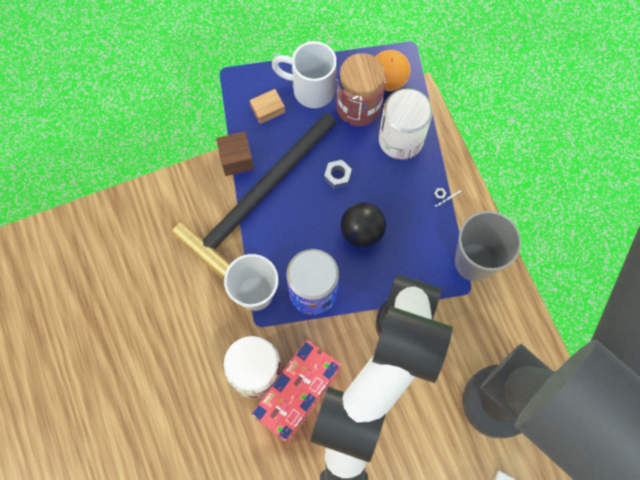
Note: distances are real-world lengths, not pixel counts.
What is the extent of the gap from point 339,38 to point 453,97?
341 mm

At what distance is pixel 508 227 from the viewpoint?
3.730ft

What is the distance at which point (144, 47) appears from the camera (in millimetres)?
2063

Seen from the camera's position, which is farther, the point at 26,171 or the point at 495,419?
the point at 26,171

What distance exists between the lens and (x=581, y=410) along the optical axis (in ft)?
1.570

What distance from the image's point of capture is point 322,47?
4.076 feet

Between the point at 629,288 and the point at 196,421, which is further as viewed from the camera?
the point at 196,421

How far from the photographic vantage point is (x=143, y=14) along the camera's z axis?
82.40 inches

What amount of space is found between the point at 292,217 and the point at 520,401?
1.865 ft

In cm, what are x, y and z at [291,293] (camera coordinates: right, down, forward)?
(-4.1, 7.8, 113.5)

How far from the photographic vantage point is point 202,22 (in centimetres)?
208.6

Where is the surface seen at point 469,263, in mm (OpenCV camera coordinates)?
(214, 34, 1116)

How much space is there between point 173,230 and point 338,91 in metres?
0.338

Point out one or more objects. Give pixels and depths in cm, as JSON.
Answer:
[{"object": "can", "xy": [312, 281], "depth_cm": 110.2}, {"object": "cube", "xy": [235, 153], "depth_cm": 122.7}]

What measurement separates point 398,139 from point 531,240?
822mm

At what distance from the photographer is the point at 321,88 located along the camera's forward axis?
4.081ft

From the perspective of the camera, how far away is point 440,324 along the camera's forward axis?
2.438 ft

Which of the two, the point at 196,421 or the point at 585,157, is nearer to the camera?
the point at 196,421
